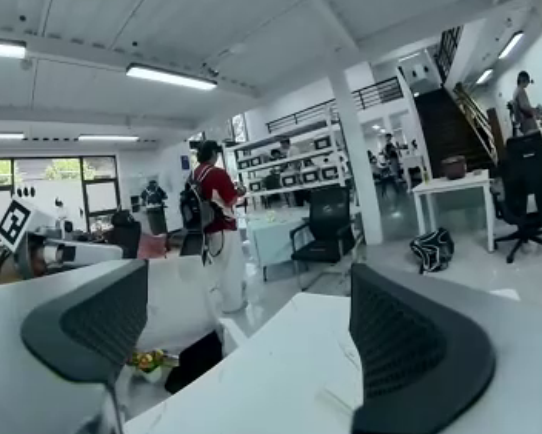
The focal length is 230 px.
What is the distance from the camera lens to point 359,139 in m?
3.140

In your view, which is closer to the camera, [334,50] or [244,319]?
[244,319]

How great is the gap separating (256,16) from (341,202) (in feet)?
7.012

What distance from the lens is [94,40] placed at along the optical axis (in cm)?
148.5

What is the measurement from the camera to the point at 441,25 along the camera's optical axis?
203.9 centimetres

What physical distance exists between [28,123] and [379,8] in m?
5.670

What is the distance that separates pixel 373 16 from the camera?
2.057 metres

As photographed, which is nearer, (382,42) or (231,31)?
(231,31)

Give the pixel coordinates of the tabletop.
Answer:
(259, 416)

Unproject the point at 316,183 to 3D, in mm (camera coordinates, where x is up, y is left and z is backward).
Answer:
(443, -632, -3207)

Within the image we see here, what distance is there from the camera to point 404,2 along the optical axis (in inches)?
70.97

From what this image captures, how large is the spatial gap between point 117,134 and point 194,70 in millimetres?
2287

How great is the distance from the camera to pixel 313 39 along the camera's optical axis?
244.2 cm

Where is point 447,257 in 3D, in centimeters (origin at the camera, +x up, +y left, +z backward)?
(-48.2, -173.1, -211.8)

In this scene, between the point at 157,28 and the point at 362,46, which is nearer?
the point at 157,28

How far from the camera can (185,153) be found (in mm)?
5346

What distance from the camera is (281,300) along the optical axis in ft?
7.854

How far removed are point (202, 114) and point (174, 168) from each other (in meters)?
1.601
